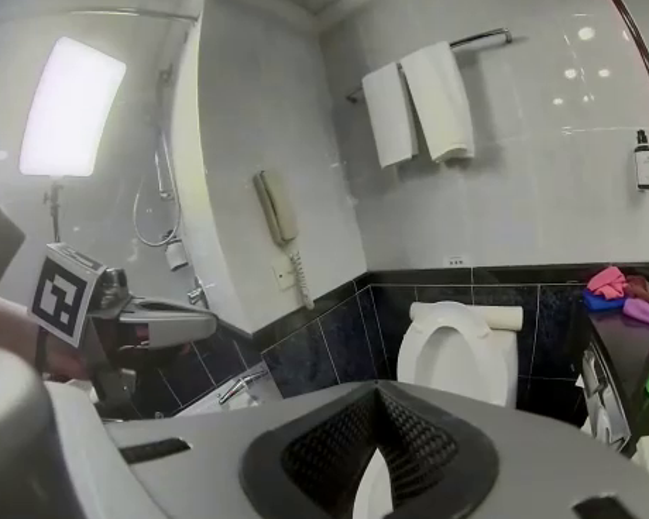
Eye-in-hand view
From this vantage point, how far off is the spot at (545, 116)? Around 13.4 inches.
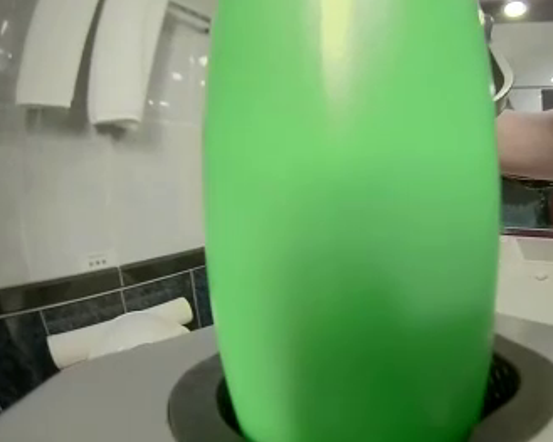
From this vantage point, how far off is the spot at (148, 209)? Around 30.5 inches.
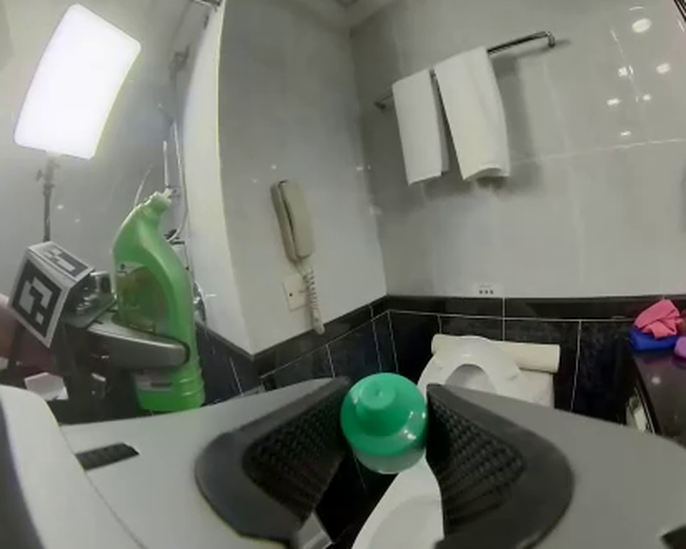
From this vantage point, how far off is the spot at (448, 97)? Around 22.9 inches.
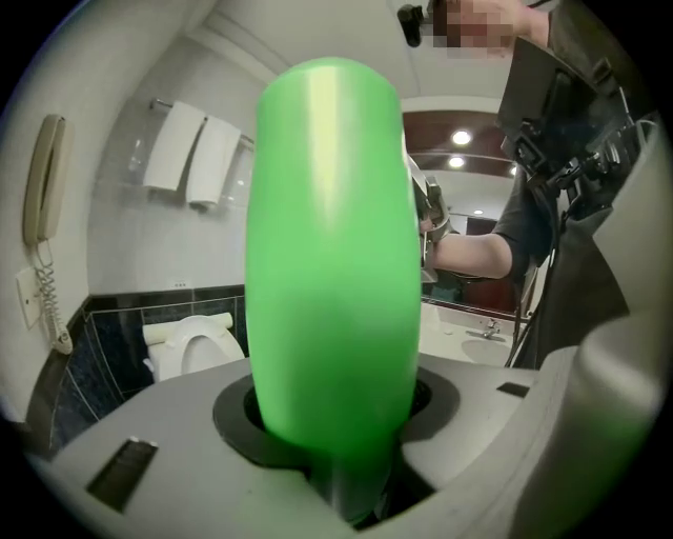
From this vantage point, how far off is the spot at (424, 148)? Around 35.8 inches.
